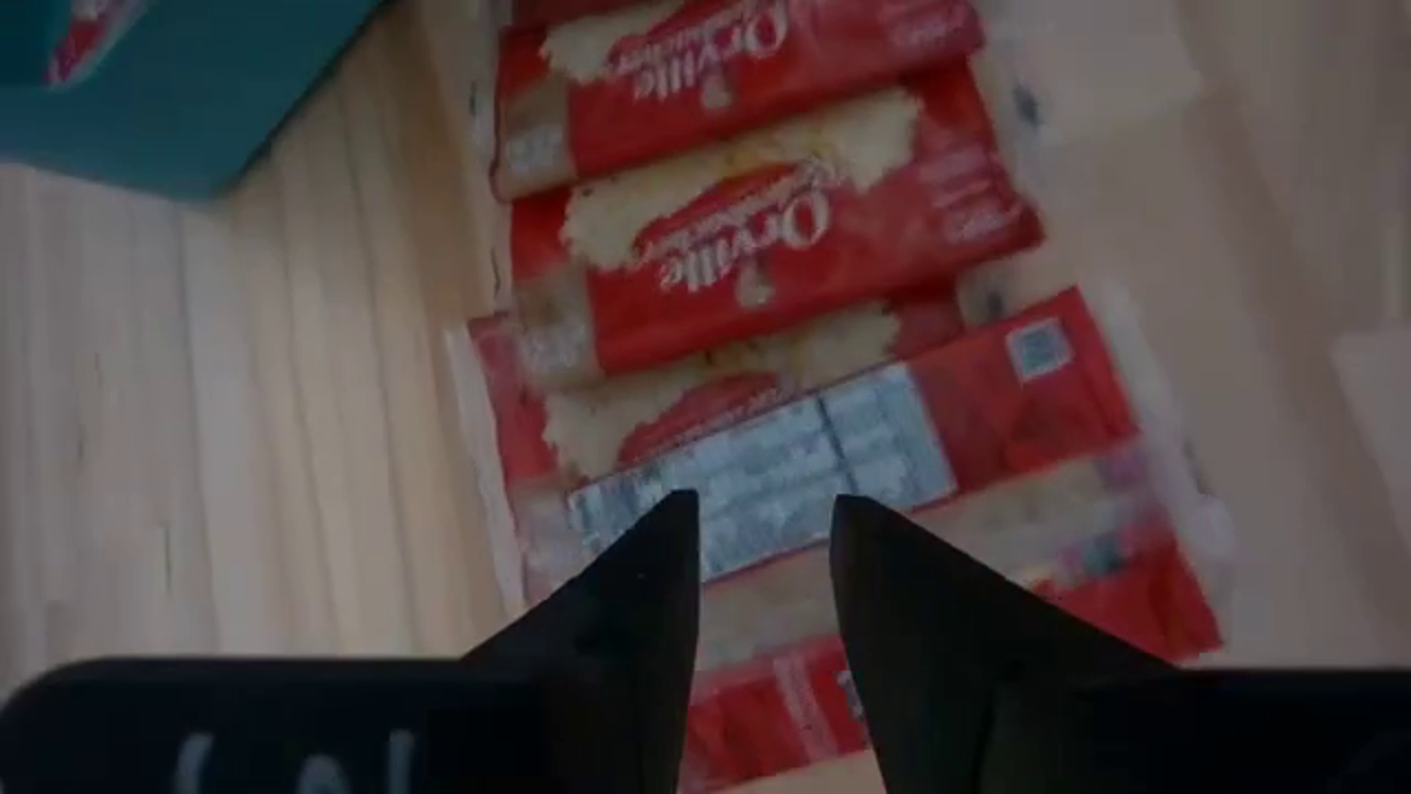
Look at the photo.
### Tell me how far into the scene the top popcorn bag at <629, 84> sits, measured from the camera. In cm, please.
22.9 centimeters

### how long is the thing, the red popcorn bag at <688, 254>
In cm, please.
14.9 centimeters

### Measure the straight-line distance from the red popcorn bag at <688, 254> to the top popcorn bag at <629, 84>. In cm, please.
6.3 centimeters

